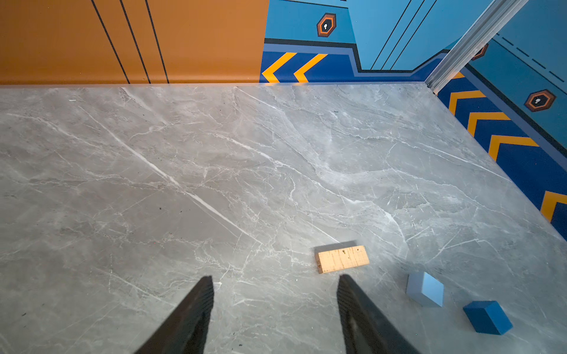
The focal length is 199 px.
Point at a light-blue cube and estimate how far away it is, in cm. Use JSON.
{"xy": [426, 287], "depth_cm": 26.8}
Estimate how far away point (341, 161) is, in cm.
39.2
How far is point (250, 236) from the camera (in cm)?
28.6
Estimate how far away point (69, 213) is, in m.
0.255
